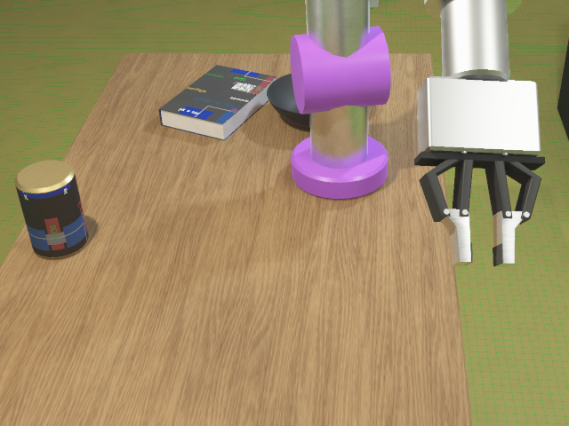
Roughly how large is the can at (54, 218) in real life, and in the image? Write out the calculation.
True size ~ 12.6 cm
Edge pixels: (40, 162), (64, 257)
Size in pixels = sqrt((64 - 40)**2 + (257 - 162)**2) = 98 px
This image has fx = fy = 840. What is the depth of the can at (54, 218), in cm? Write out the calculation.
Distance = focal length * true size / size in pixels = 840 * 12.6 / 98 = 108.0 cm
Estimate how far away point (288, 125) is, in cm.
135.3
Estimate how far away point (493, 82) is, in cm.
68.5
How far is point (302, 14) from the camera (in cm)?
352.2
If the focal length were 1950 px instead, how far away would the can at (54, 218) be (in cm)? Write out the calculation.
Distance = focal length * true size / size in pixels = 1950 * 12.6 / 98 = 250.7 cm
